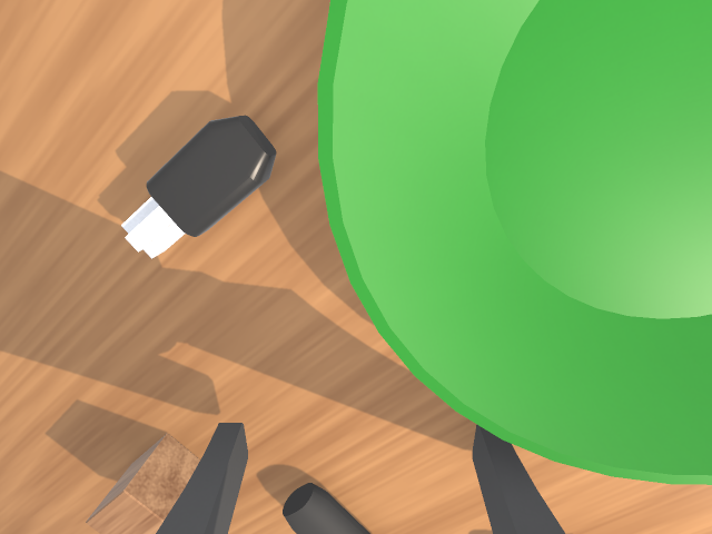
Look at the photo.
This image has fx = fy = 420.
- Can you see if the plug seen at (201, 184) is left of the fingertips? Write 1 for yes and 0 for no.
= 1
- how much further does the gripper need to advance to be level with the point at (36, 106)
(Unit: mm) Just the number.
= 25
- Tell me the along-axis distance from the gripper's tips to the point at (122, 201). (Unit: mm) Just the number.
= 21
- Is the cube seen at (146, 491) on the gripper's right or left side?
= left
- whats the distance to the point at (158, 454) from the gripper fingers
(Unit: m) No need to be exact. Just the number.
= 0.07
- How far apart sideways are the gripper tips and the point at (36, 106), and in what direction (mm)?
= left by 88
